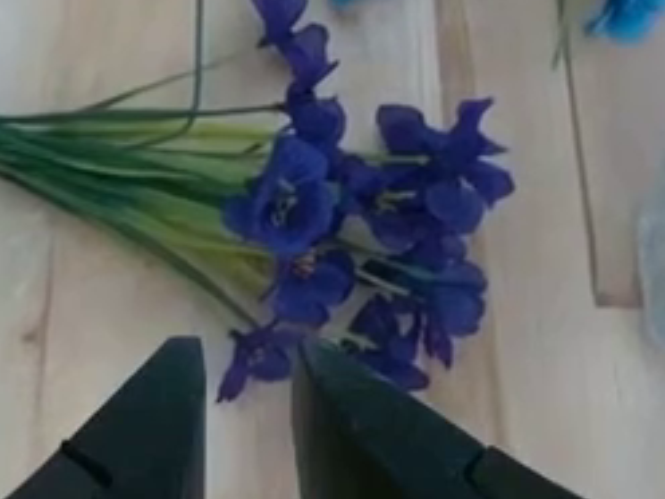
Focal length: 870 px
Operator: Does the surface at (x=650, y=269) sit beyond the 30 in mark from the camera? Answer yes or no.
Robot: no
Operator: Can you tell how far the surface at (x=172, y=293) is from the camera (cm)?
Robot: 27.7 cm
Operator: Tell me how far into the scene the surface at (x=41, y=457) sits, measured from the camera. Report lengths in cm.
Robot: 25.8 cm
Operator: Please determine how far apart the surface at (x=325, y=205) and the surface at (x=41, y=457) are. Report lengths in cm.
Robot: 11.8 cm
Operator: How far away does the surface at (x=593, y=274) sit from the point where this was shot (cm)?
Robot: 29.8 cm
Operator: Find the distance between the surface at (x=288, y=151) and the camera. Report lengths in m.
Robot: 0.239 m
